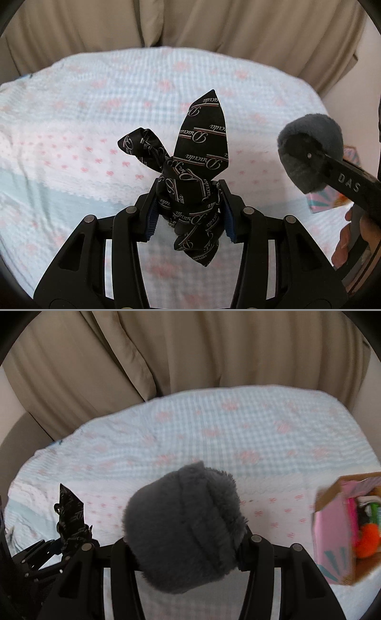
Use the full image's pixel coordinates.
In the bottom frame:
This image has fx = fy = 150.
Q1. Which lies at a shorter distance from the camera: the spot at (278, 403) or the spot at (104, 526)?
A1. The spot at (104, 526)

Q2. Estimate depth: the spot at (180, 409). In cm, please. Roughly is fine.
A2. ~42 cm

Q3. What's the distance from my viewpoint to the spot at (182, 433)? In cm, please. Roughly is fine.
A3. ~38 cm

